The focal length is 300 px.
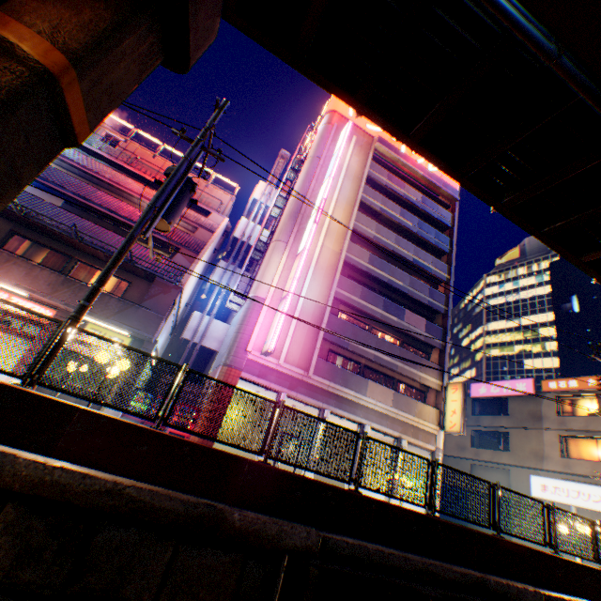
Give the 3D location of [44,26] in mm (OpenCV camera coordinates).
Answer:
(-3453, -3694, 4055)

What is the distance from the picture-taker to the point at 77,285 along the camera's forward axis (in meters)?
13.9

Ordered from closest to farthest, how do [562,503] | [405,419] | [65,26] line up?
1. [65,26]
2. [405,419]
3. [562,503]

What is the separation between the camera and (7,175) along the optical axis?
4.12 m

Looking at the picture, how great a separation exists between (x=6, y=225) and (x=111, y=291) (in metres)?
5.51

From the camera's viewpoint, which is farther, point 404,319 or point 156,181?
point 404,319

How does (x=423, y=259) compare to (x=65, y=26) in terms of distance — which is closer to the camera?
(x=65, y=26)

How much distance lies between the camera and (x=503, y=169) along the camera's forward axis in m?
8.33

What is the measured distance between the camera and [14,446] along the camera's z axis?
177 inches

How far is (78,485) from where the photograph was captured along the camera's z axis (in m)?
4.36

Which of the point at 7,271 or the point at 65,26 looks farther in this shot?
the point at 7,271

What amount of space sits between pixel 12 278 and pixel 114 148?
1611 centimetres

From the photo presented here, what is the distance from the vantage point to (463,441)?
29469 mm

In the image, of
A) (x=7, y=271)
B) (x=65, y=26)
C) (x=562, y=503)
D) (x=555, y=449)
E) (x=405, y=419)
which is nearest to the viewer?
(x=65, y=26)

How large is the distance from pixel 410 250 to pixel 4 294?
84.4 feet

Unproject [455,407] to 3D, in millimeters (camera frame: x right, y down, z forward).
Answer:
(10295, 7060, 19906)

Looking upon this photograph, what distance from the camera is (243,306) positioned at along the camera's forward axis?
19.3 metres

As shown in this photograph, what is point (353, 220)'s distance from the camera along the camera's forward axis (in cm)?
2338

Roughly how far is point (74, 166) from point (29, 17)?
19887mm

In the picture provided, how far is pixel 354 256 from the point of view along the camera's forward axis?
22.4m

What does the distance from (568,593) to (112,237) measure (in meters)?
21.8

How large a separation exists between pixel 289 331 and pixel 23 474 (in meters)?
14.3

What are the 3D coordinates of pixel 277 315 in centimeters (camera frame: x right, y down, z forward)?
(-133, 84, 1739)
